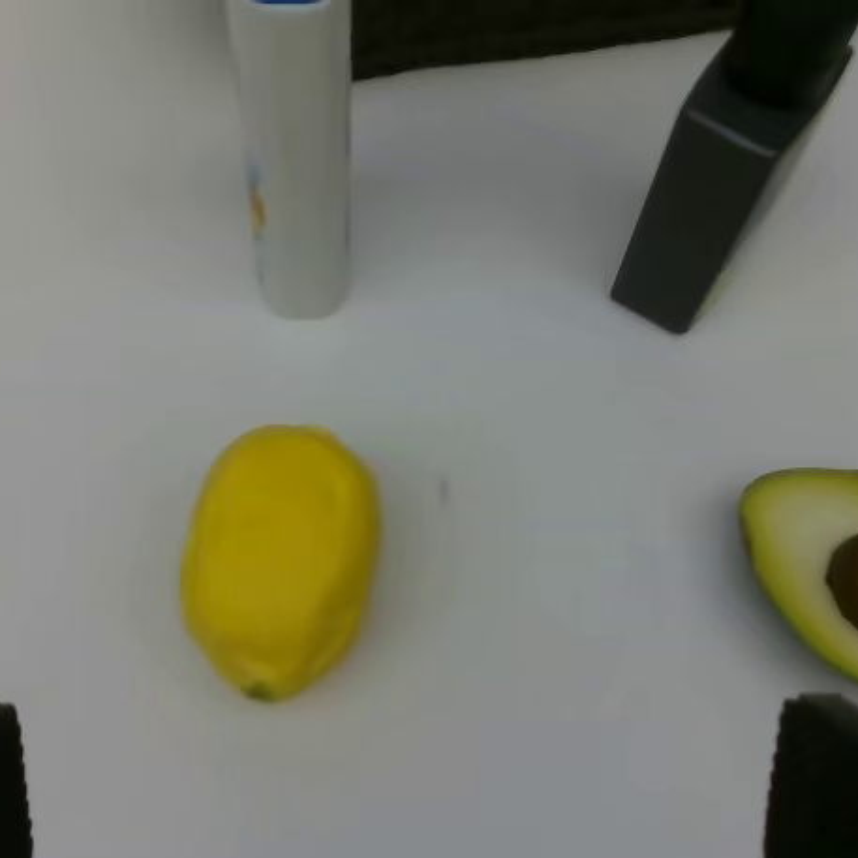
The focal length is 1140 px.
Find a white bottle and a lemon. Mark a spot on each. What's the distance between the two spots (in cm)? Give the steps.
White bottle: pixel (290, 153), depth ≈ 33.8 cm
Lemon: pixel (280, 556), depth ≈ 32.1 cm
Gap in the image plane ≈ 11.8 cm
Depth gap = 33.8 - 32.1 = 1.7 cm
Distance = sqrt(gap in the image plane^2 + depth gap^2) = sqrt(11.8^2 + 1.7^2) = 11.9 cm
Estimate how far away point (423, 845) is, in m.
0.343
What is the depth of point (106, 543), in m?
0.388
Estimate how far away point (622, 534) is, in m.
0.394
